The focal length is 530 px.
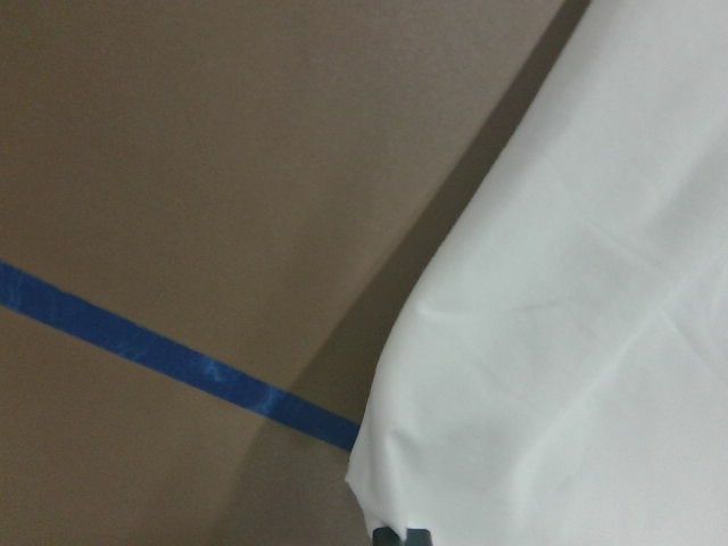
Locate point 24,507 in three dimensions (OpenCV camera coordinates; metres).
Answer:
(-0.098, 0.067, 0.152)

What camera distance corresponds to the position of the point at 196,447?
16.8 cm

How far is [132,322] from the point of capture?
15.0 cm

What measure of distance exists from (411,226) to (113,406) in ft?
0.351

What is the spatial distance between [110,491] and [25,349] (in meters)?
0.052

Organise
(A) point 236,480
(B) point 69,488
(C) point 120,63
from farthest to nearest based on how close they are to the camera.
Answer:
(A) point 236,480
(B) point 69,488
(C) point 120,63

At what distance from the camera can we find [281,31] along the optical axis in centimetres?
14.5

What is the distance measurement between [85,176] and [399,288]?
0.329 feet

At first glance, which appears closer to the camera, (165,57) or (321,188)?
(165,57)

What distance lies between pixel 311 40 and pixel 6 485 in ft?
0.500

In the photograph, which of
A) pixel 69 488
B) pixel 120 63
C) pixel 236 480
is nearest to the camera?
pixel 120 63

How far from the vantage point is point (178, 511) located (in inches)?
6.70

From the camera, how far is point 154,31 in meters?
0.133

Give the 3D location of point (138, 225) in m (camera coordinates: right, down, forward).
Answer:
(-0.061, -0.014, 0.143)

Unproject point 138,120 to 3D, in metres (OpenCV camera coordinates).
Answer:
(-0.058, -0.040, 0.137)

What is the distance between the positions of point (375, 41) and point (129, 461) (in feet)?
0.481

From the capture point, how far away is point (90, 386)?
0.151 meters

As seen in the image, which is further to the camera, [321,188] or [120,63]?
[321,188]

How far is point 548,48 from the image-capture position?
7.17 inches

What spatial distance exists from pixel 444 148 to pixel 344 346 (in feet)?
0.242

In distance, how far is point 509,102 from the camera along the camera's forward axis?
181 millimetres

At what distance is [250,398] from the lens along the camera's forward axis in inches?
6.71

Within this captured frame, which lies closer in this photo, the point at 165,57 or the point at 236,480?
the point at 165,57
